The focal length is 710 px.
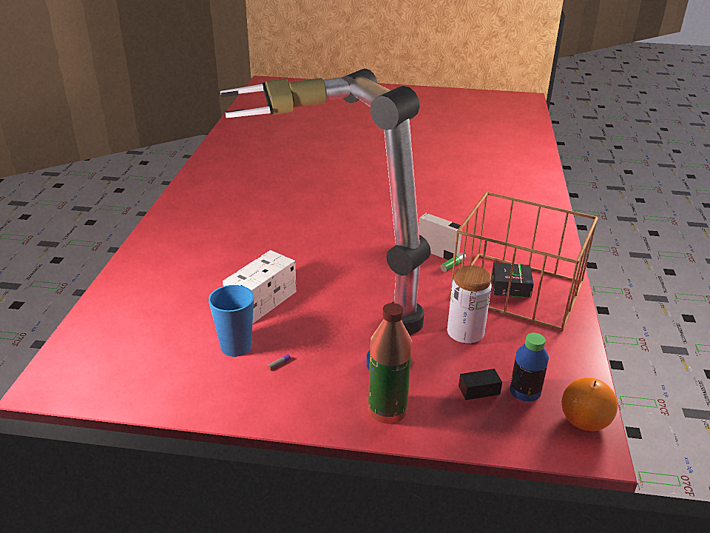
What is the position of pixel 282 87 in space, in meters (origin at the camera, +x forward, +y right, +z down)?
(1.387, -0.141, -0.349)

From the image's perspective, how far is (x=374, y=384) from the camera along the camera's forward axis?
1.095 meters

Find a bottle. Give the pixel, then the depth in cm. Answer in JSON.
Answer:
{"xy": [529, 369], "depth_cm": 113.5}

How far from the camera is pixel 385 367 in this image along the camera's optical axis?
106.3 cm

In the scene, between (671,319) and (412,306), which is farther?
(671,319)

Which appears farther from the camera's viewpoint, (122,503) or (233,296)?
(233,296)

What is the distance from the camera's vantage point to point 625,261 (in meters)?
2.746

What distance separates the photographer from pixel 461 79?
2.406 metres

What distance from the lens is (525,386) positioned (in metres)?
1.156

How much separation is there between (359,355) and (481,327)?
22.4 centimetres

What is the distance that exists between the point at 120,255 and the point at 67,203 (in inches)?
68.14

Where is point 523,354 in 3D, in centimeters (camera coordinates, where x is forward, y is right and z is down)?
(113.7, 27.1, 14.0)

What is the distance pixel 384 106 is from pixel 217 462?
620 mm

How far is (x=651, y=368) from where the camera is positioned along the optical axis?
7.333 ft

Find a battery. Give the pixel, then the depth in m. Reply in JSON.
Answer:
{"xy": [279, 362], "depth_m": 1.232}

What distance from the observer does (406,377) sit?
1.088 m

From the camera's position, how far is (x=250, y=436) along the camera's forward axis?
110.1 centimetres

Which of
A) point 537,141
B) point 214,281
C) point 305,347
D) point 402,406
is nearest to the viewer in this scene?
point 402,406

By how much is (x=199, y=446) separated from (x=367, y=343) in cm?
59.5
